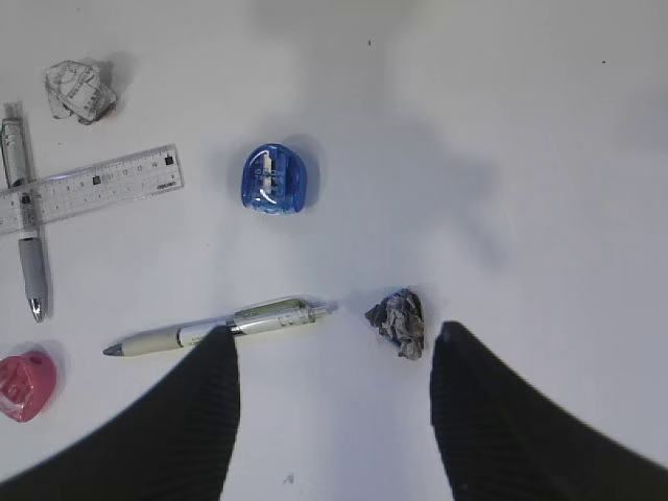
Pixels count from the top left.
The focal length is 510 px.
Let me check the distance from the point at (642, 430) to the point at (340, 368). [mm]
Approximately 159 mm.

The point at (477, 379) to the point at (5, 146), how far (mm)?
Approximately 366 mm.

Is the point at (428, 151) at less than 600 mm from the camera?
Yes.

Could you tell me how far apart the point at (256, 433) and the point at (428, 151) really are (mm)?
Approximately 196 mm.

How much distance separates the camera from the point at (5, 146) (mm)?
Approximately 347 mm.

